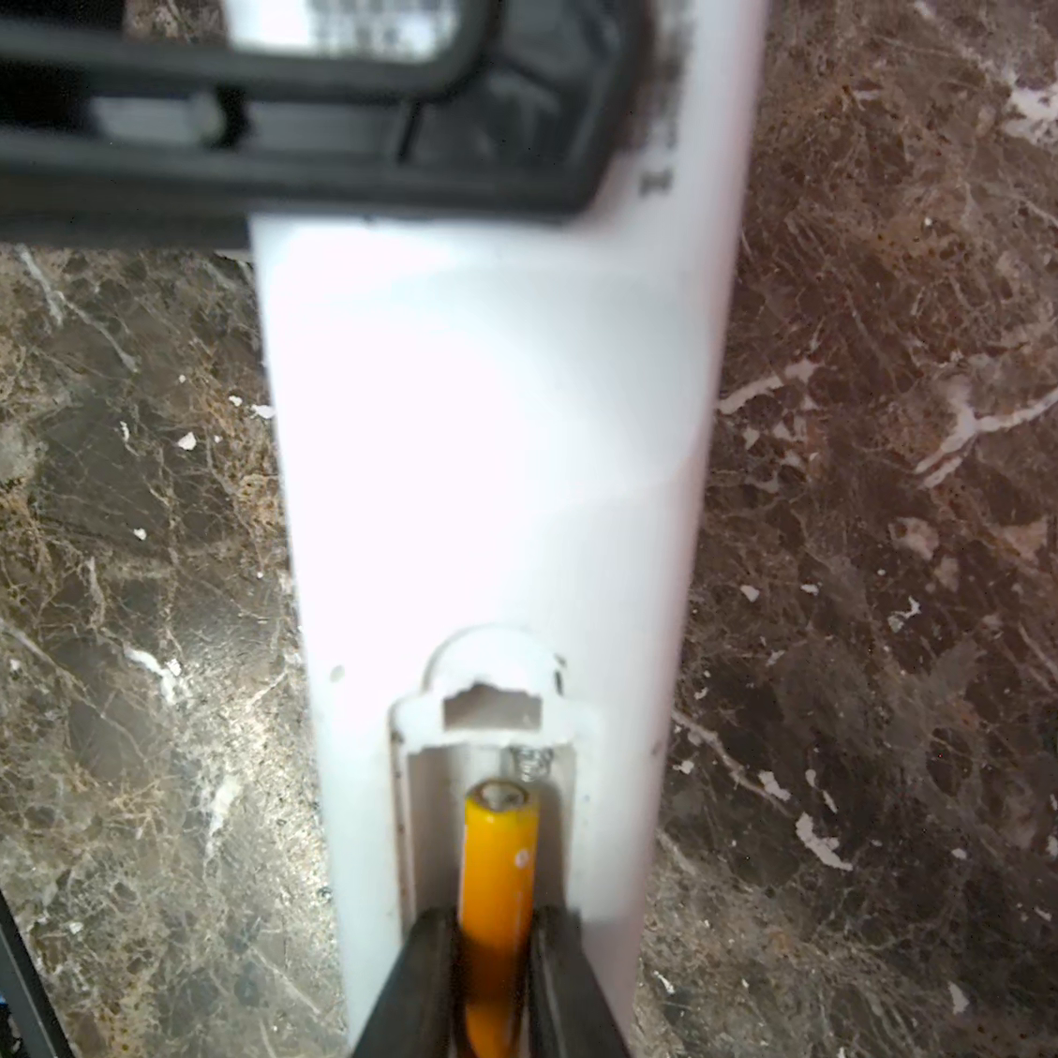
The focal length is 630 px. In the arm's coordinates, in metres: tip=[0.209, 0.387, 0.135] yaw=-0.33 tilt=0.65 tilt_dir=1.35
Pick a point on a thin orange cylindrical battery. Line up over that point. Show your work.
Thin orange cylindrical battery: pixel (498, 806)
Where the gripper would land: (481, 944)
Gap right in the picture ≈ 0.004 m
Gap up in the picture ≈ 0.020 m
Picture right, in the arm's axes = (cos(yaw), sin(yaw)) = (cos(-0.33), sin(-0.33)) = (0.946, -0.324)
Picture up, in the arm's axes = (-sin(yaw), cos(yaw)) = (0.324, 0.946)
Move = gap right · picture right + gap up · picture up = 0.004 · (0.946, -0.324) + 0.020 · (0.324, 0.946) = (0.010, 0.018) m
New position = tip + move = (0.209, 0.387) + (0.010, 0.018) = (0.219, 0.405) m
Length of the move = √(0.010² + 0.018²) = 0.021 m
Already lined up (within 0.02 m)? 0.021 ≥ 0.02, so no
